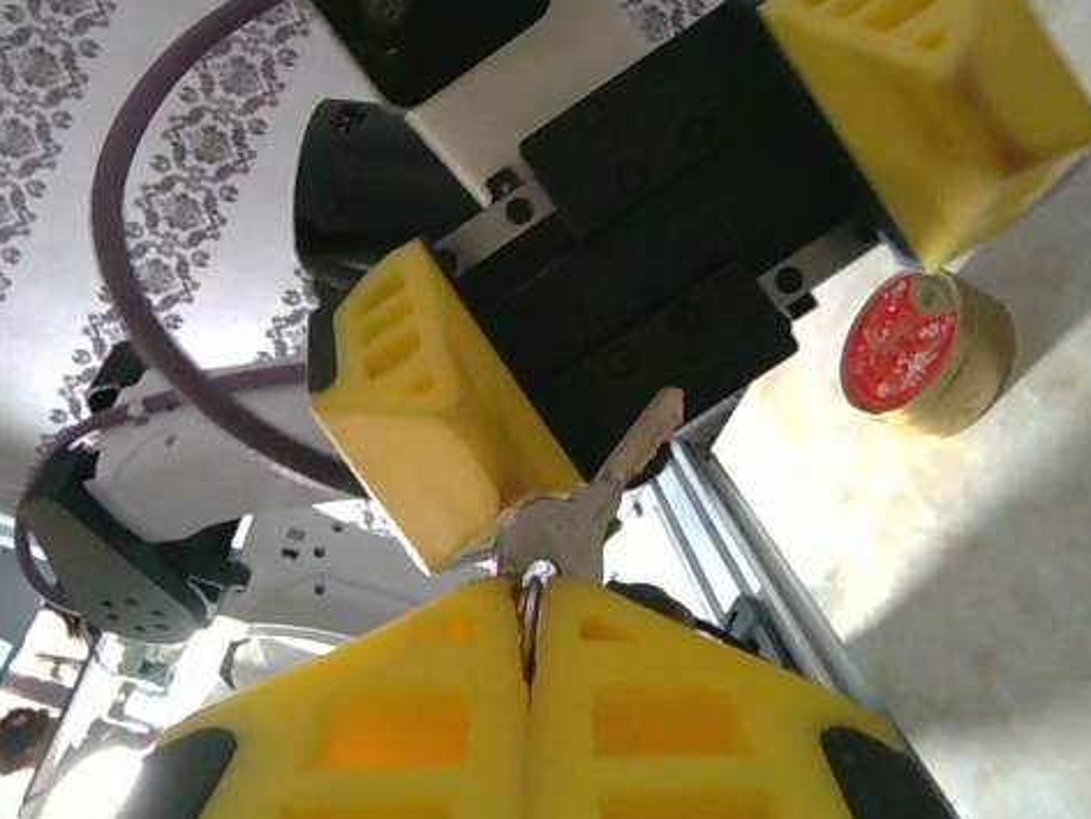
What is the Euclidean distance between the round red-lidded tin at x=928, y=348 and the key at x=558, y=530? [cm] approx. 47.0 cm
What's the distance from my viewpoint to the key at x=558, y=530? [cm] approx. 9.8 cm
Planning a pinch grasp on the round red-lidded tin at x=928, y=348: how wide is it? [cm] approx. 9.9 cm
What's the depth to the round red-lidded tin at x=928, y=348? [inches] approx. 20.1 in
